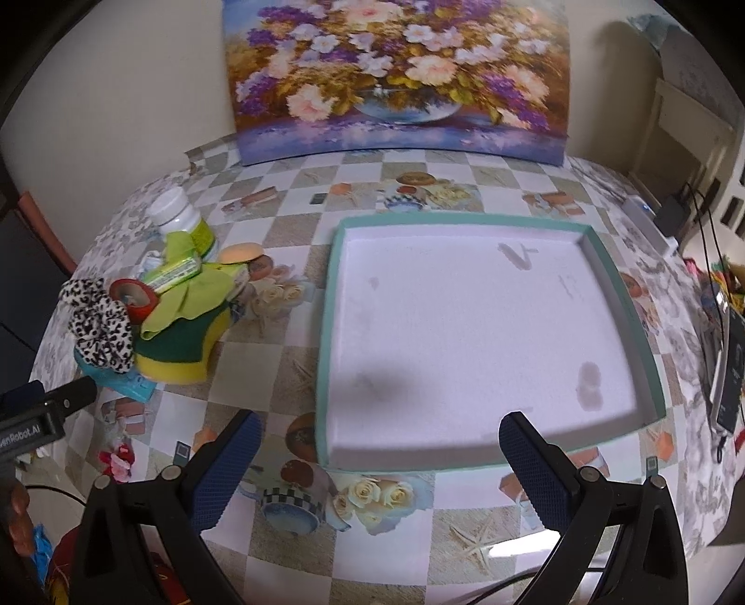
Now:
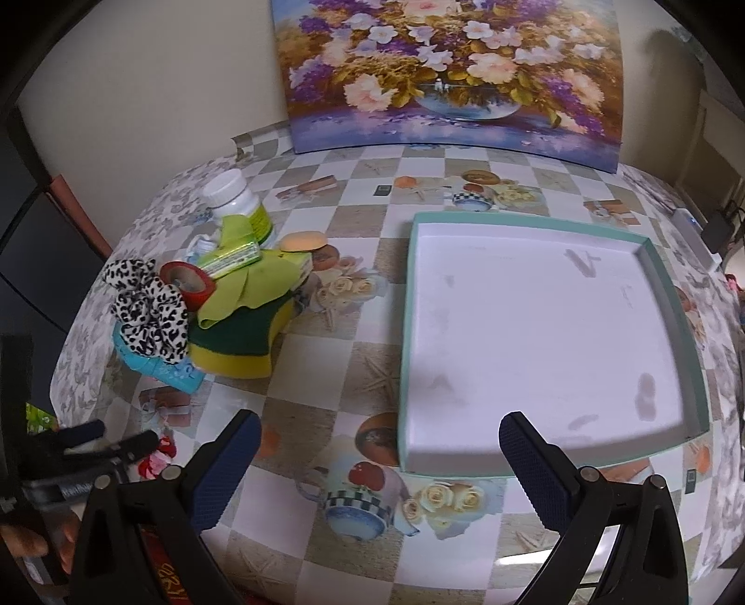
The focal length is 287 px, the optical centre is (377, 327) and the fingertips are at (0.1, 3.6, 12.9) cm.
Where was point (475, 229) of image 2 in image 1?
[404, 230]
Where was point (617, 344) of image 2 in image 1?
[555, 334]
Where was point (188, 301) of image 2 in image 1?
[133, 315]
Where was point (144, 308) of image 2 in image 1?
[95, 323]
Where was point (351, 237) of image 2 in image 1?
[285, 246]
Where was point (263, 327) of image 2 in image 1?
[199, 336]
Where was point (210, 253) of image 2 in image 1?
[156, 269]
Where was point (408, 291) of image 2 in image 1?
[328, 295]
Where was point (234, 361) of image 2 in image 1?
[173, 369]
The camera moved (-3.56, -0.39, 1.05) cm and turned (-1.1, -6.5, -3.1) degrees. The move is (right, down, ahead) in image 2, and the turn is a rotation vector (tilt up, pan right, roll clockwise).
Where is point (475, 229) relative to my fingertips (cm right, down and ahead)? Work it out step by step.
Same point in image 1: (404, 230)
Lens distortion: too large to triangulate
Depth by eye ≈ 26.5 cm
Right of the camera ≈ 9.9 cm
Down from the camera ≈ -10.0 cm
From the fingertips = (right, down, depth) - fingertips = (9.9, -10.0, 26.5) - (0.1, 3.6, 12.9) = (9.8, -13.6, 13.6) cm
Between the fingers? no
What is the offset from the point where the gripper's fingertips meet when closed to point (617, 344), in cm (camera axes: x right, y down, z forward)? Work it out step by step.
Same point in image 1: (555, 334)
Lens distortion: too large to triangulate
Depth by eye ≈ 19.1 cm
Right of the camera ≈ 21.7 cm
Down from the camera ≈ 1.5 cm
From the fingertips = (right, down, depth) - fingertips = (21.7, 1.5, 19.1) - (0.1, 3.6, 12.9) = (21.6, -2.1, 6.2) cm
Between the fingers? no
